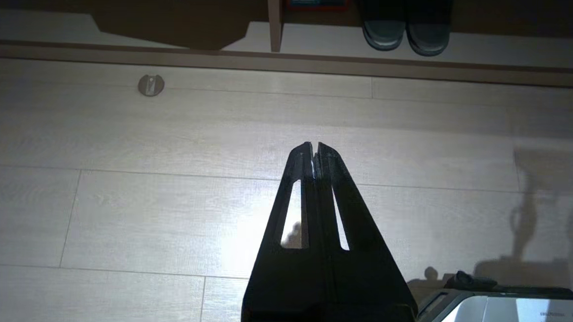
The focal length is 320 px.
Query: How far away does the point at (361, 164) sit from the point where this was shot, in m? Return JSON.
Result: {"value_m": 0.680}
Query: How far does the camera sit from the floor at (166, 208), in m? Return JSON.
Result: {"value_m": 0.651}
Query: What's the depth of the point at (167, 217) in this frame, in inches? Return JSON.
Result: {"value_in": 25.4}
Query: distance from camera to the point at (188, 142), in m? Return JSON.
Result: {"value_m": 0.687}
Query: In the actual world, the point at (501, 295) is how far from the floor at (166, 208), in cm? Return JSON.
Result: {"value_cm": 57.5}
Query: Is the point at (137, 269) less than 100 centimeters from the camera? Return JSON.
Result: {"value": true}
